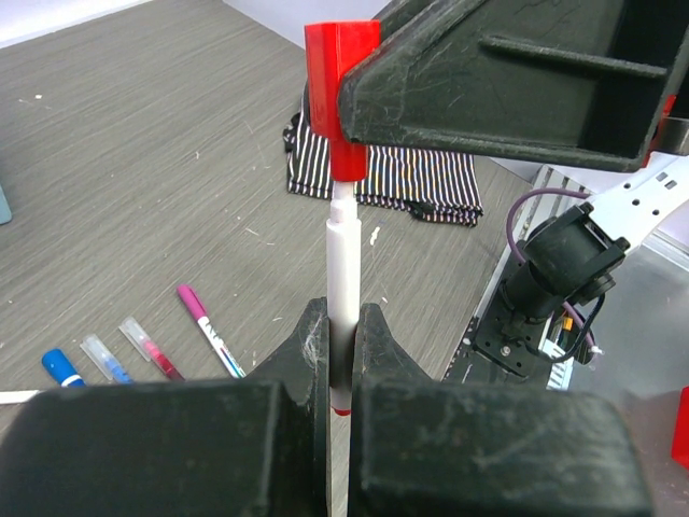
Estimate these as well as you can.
Distance of pixel (x=96, y=22) relative to the red cap @ (x=325, y=86)? ~74.1 cm
Estimate how far pixel (x=366, y=231) lies from pixel (x=549, y=376) in the physical scene. ~26.9 cm
Estimate the extra distance from the camera to pixel (x=126, y=364) compared with the red cap @ (x=325, y=86). ~28.4 cm
In this picture, how far from the camera is pixel (x=366, y=231)? ~53.2 cm
Can you estimate how far pixel (x=532, y=99) is from pixel (x=323, y=116)? ~5.2 cm
Find the distance between pixel (x=323, y=116) and the camera. ~9.0 cm
How far off is pixel (x=670, y=209) from whoever took this picture? ~37.4 cm
